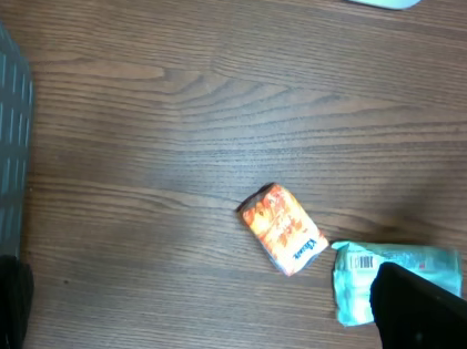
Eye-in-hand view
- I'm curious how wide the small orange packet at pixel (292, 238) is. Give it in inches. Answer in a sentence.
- The width across the small orange packet at pixel (292, 238) works out to 2.0 in.
